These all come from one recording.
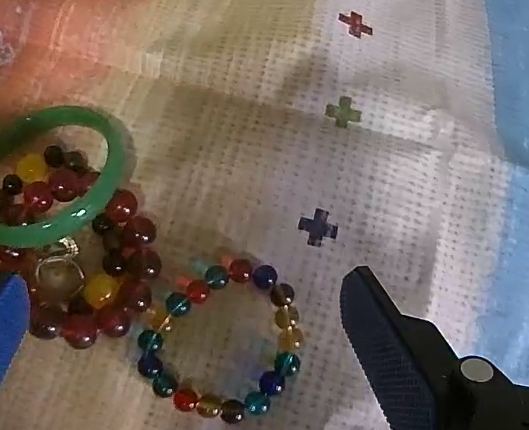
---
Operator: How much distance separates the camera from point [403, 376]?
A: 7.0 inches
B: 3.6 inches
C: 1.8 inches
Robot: B
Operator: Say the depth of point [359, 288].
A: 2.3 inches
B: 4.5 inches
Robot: B
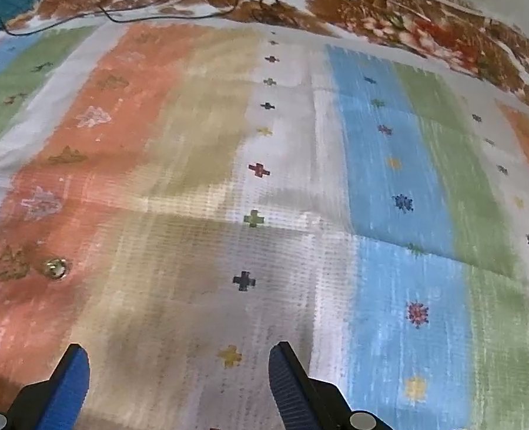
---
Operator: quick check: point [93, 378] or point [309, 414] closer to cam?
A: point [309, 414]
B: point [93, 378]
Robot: A
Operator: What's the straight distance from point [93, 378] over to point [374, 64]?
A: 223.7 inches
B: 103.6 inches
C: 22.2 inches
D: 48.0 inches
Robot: C
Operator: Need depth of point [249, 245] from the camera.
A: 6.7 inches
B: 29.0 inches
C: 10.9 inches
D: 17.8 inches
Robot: C
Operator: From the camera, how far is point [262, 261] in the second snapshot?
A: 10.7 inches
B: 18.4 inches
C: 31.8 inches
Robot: A
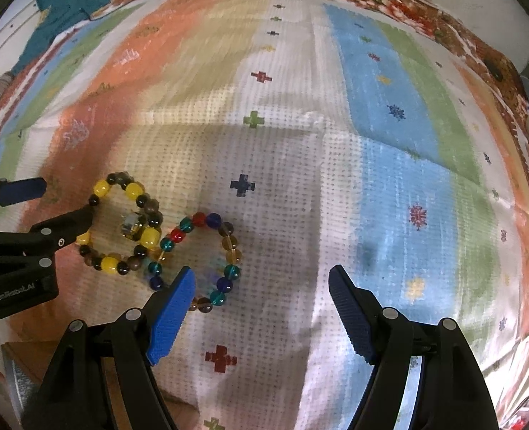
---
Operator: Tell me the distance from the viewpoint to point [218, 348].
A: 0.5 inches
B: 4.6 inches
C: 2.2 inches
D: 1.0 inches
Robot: B
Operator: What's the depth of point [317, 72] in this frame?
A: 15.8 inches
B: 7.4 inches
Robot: B
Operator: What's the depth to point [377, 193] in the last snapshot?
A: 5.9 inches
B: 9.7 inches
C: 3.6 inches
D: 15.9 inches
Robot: A
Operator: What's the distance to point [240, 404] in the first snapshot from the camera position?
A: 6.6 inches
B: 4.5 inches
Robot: A
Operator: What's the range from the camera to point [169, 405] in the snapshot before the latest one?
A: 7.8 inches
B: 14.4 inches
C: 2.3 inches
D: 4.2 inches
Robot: A
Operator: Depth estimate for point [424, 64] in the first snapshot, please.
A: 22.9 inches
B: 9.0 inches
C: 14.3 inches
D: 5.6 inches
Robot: B
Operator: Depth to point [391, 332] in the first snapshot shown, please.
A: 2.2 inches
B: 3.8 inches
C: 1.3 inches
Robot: B
